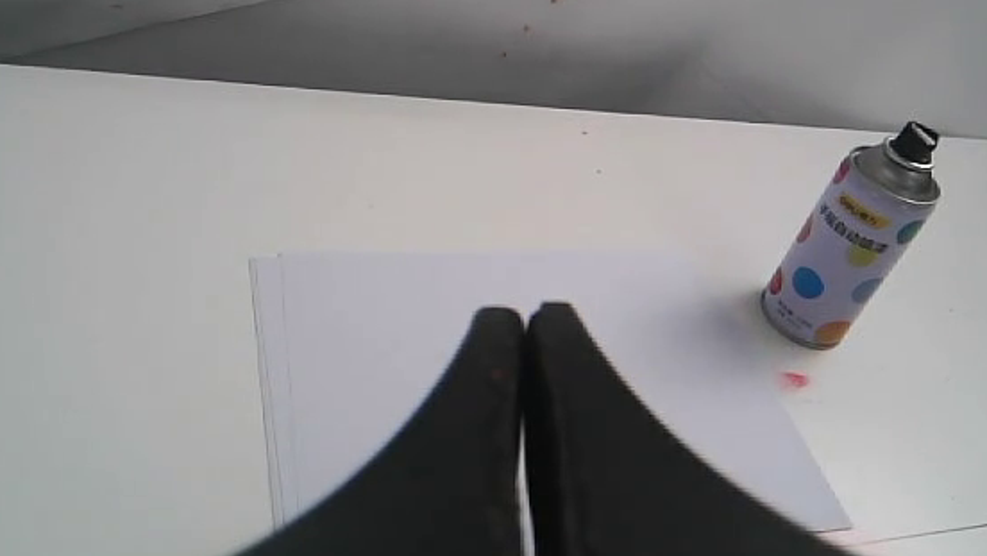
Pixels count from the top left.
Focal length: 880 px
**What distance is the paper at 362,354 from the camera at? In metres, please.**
Around 0.503 metres.

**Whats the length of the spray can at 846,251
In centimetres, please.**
Around 16.8 centimetres.

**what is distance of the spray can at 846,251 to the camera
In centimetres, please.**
Around 56.2 centimetres.

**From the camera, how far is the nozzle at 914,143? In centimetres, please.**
Around 54.5 centimetres.

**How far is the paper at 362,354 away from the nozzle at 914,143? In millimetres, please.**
Around 357 millimetres.

